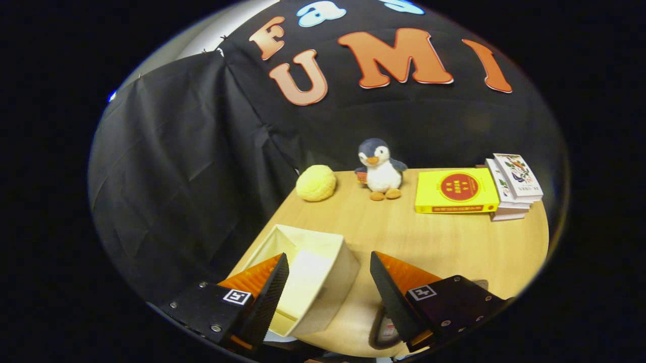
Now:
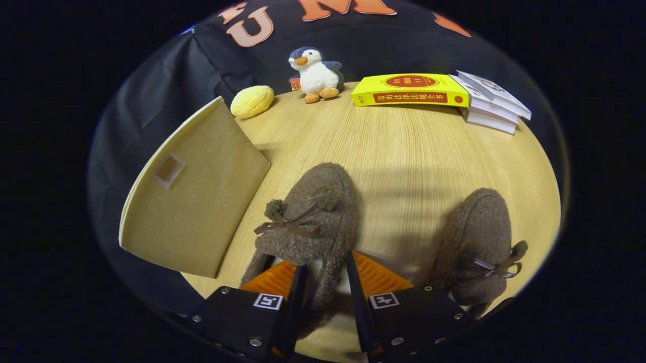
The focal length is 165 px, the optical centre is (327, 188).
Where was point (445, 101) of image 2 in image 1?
[481, 209]
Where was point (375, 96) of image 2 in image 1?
[433, 208]
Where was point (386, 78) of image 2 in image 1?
[440, 180]
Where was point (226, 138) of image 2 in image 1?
[346, 264]
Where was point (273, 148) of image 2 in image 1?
[358, 251]
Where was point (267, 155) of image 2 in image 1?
[353, 256]
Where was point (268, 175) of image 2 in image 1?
[360, 275]
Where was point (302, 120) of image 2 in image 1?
[375, 222]
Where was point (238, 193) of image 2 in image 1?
[345, 292]
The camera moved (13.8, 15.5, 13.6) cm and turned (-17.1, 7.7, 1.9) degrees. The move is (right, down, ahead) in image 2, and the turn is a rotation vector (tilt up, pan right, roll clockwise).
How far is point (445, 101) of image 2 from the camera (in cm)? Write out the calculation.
Match in image 1: (481, 209)
Lens distortion: too large to triangulate
Estimated depth ~ 22.0 cm
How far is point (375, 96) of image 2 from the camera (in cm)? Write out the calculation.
Match in image 1: (433, 208)
Lens distortion: too large to triangulate
Estimated depth ~ 28.8 cm
